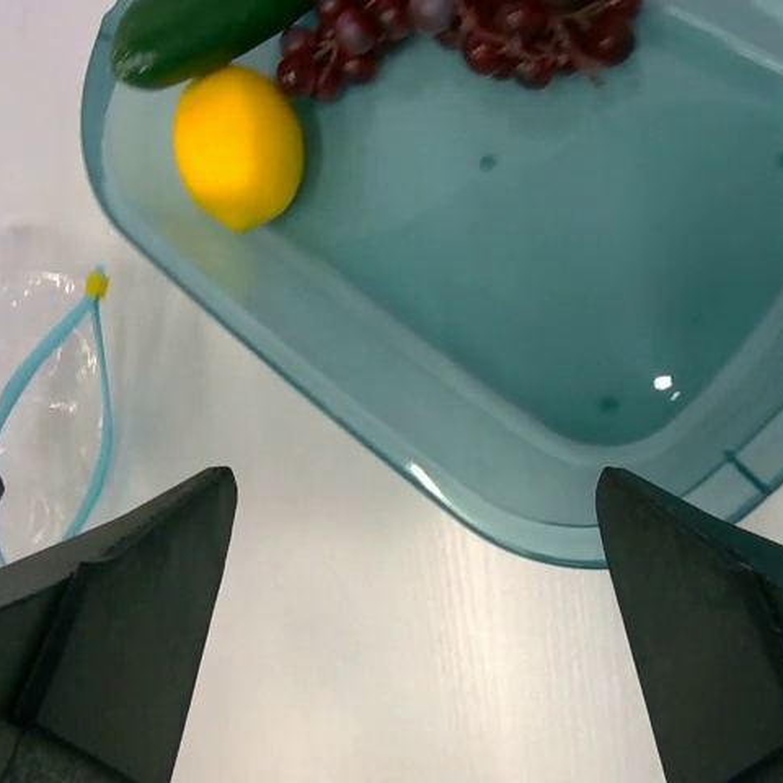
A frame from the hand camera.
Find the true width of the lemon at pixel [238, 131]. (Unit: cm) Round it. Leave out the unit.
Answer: 7
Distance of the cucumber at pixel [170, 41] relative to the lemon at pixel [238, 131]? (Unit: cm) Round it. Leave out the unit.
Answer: 5
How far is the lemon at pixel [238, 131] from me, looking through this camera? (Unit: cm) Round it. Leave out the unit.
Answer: 32
